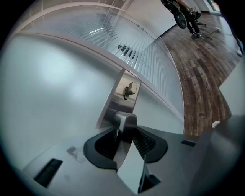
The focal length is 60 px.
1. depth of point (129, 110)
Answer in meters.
The depth is 0.126 m.
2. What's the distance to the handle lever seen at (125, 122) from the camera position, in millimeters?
I'd estimate 80 mm.
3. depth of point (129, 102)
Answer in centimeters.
Around 12.7 cm.
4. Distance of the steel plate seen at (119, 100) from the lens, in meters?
Approximately 0.121 m.
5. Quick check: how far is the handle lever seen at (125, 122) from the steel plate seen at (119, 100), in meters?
It comes to 0.051 m.
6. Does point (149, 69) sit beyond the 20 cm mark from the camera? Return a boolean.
true
